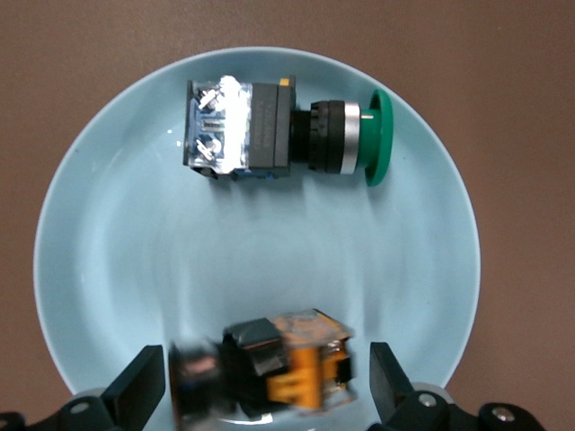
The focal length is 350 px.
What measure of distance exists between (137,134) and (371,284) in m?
0.126

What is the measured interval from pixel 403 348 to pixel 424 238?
5.3 centimetres

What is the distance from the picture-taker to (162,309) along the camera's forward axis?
16.2 centimetres

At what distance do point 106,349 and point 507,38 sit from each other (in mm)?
236

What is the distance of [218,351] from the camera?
0.131 meters

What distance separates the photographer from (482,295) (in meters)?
0.167

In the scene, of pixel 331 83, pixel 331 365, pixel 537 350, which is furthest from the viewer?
pixel 537 350

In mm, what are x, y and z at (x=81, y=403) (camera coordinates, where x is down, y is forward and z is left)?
(56, 105, 64)

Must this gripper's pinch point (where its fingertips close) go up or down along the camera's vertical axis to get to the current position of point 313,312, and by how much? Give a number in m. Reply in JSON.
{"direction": "up", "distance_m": 0.019}

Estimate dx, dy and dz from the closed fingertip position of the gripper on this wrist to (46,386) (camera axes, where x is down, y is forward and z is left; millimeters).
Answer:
(17, 0, 106)

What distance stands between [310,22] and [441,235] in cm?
11.5

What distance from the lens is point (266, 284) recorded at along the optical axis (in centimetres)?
16.3

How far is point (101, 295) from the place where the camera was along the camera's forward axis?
0.160 meters

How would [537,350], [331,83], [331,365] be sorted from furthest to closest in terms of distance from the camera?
[537,350] → [331,83] → [331,365]

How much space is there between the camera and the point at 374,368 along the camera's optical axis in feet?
0.455

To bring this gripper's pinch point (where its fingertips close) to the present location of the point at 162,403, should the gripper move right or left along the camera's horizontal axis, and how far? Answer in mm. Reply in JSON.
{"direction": "left", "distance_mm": 49}

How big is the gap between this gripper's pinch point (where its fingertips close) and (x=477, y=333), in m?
0.101

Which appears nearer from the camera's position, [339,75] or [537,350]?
[339,75]

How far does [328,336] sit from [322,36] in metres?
0.133

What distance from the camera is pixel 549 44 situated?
0.534 ft

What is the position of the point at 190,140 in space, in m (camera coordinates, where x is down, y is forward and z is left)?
(-0.030, 0.132, 0.038)

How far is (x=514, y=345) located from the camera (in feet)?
0.551

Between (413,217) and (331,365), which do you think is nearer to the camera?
(331,365)

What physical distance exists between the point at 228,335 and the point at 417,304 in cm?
8.8

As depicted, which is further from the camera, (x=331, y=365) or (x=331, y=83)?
(x=331, y=83)

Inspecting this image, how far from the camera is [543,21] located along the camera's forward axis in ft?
0.533

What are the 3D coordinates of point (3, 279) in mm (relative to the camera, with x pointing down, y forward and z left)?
(28, 162, 135)
